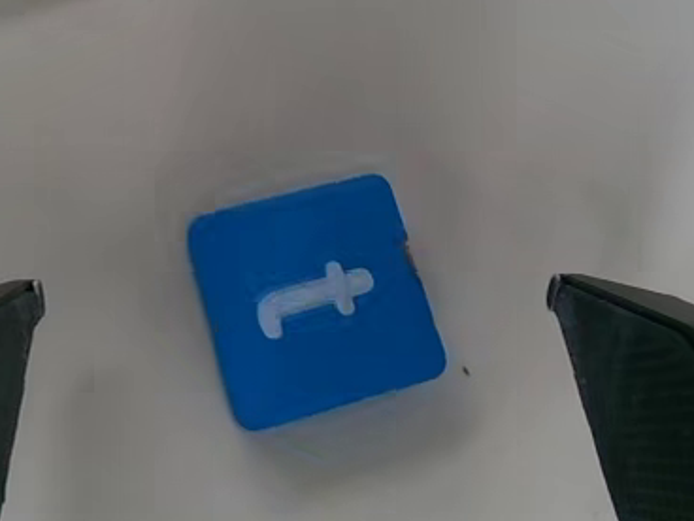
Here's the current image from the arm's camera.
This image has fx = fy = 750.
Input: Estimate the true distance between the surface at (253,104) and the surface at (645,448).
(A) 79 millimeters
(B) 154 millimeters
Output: A
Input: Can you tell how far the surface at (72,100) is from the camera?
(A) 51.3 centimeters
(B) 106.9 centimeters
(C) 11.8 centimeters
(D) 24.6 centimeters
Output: C
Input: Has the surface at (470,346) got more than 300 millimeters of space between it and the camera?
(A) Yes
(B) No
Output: B
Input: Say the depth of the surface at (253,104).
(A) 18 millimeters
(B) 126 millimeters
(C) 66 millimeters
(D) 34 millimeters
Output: B
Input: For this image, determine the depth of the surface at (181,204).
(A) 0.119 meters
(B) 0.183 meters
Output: A
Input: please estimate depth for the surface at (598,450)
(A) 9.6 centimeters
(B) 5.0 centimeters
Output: A
